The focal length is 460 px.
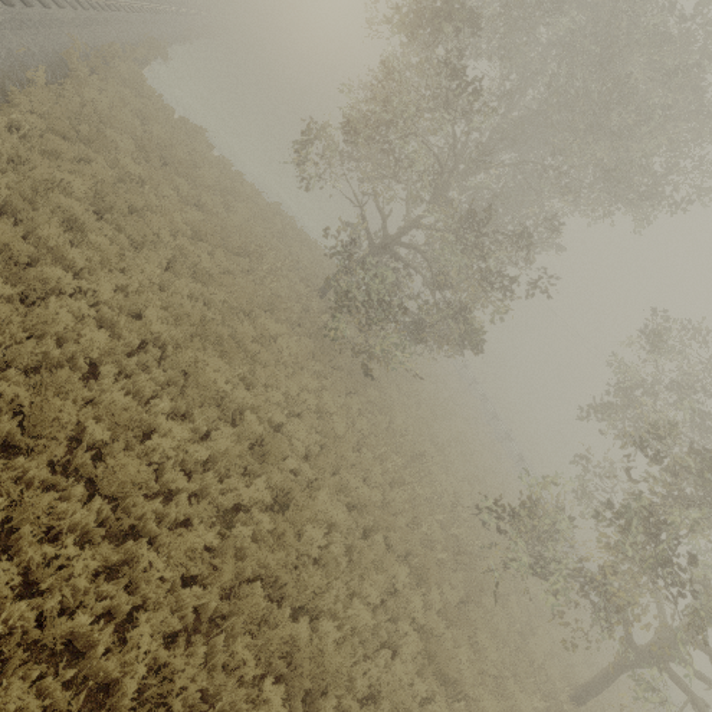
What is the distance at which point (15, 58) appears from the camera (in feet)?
37.2

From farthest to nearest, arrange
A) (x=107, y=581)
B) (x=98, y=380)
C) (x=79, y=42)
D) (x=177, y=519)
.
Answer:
1. (x=79, y=42)
2. (x=98, y=380)
3. (x=177, y=519)
4. (x=107, y=581)

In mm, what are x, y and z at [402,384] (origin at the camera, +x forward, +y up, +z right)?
(20956, -1243, 2134)

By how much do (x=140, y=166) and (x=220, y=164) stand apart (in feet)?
26.4

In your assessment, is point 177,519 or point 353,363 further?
point 353,363

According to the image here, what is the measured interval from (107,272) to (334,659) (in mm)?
8052

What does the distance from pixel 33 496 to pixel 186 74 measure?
35.0m

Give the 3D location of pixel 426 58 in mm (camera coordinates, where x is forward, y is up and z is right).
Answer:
(12541, 8587, 2036)

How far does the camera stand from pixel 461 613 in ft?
39.9

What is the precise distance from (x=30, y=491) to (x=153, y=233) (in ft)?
27.2

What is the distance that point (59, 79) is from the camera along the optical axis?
1327 centimetres

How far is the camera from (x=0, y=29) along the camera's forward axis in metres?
11.6

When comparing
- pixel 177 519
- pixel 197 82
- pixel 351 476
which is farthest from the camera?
pixel 197 82

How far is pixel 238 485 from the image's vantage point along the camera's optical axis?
827 cm

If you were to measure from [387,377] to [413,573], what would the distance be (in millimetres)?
9718

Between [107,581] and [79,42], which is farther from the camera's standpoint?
[79,42]

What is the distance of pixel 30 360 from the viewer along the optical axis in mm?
6897

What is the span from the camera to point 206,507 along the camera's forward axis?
7558 millimetres

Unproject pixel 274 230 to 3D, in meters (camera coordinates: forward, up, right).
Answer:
(20.51, 5.66, -3.63)

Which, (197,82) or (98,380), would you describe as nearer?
(98,380)

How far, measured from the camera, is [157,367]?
9.16m
